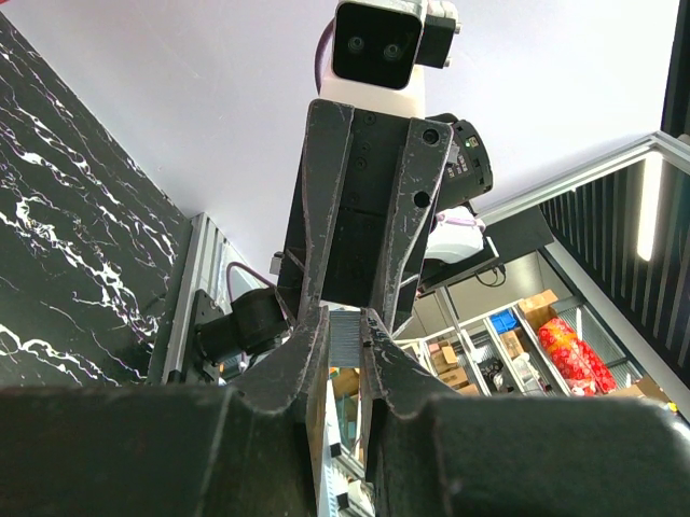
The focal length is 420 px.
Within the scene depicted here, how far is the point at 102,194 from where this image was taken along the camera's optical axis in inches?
22.20

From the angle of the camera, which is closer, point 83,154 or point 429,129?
point 429,129

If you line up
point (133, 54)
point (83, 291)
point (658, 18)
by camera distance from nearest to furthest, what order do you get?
point (83, 291), point (133, 54), point (658, 18)

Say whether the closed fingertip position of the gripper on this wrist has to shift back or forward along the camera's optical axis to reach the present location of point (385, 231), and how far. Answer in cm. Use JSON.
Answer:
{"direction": "forward", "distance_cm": 4.7}

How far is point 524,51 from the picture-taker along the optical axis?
71.1 cm

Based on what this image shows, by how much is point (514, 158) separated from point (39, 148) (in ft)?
2.639

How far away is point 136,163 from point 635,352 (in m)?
4.412

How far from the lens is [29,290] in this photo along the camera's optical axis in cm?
39.7

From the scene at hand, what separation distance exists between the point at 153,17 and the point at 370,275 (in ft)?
1.979

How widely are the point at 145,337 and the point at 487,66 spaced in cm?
68.6

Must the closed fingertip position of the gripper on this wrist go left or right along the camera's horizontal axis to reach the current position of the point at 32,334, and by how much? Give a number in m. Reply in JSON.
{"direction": "left", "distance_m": 0.286}

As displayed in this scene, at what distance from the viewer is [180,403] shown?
3.5cm

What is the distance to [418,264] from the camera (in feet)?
0.710

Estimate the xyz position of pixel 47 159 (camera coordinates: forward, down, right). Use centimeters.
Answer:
(49.4, -12.2, -35.5)

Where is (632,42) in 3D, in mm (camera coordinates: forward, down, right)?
(731, -387, 502)

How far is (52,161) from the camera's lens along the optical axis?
1.642 ft

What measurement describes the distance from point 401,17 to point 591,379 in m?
4.066

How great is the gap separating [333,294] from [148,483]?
196 millimetres

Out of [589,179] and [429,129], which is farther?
[589,179]

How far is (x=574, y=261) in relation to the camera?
455.7 centimetres

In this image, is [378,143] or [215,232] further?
[215,232]

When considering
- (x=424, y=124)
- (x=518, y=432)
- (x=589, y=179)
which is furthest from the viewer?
(x=589, y=179)

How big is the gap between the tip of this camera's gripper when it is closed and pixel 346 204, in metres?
0.086

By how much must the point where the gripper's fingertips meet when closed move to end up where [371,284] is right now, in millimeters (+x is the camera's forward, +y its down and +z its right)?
(75, -7, 15)

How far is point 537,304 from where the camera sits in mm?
4064

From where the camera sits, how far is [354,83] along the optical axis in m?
0.223

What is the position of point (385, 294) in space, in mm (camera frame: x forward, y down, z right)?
(168, 13, 15)
